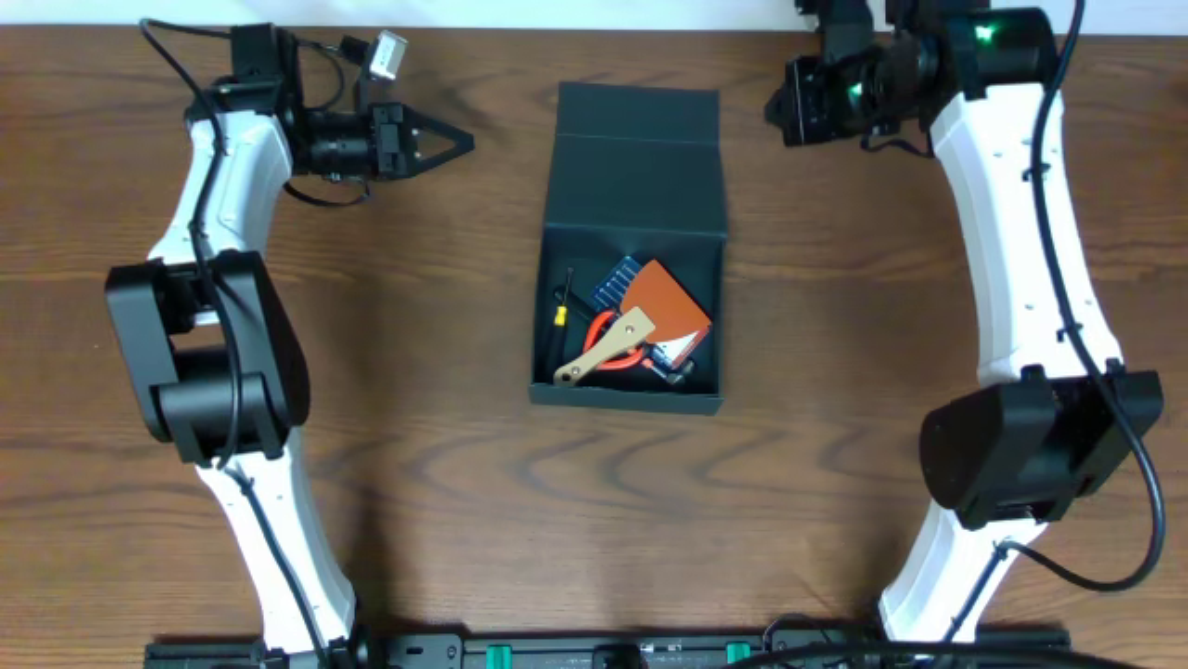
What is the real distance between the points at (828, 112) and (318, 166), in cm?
45.0
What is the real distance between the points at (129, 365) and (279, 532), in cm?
15.9
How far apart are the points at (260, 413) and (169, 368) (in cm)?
6.1
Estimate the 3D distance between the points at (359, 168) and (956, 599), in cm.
61.8
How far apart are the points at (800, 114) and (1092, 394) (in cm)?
29.7
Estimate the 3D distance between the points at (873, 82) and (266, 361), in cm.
47.0
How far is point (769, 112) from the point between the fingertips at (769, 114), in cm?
0.8
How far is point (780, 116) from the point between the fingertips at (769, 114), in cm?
1.8
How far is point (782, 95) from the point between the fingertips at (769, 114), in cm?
3.5
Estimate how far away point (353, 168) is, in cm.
78.8
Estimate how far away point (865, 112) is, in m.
0.65
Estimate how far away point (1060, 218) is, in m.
0.49
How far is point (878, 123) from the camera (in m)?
0.65
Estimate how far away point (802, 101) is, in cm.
66.8
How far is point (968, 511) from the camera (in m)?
0.53
